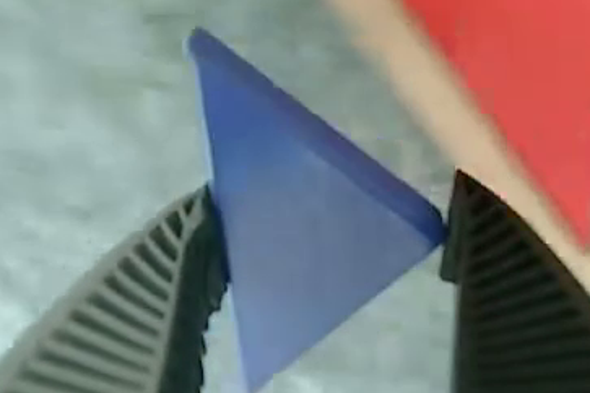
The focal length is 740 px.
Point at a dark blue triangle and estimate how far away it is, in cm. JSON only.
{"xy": [301, 229], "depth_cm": 11.5}
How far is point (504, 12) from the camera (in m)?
0.138
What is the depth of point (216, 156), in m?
0.112
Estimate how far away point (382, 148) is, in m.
0.165
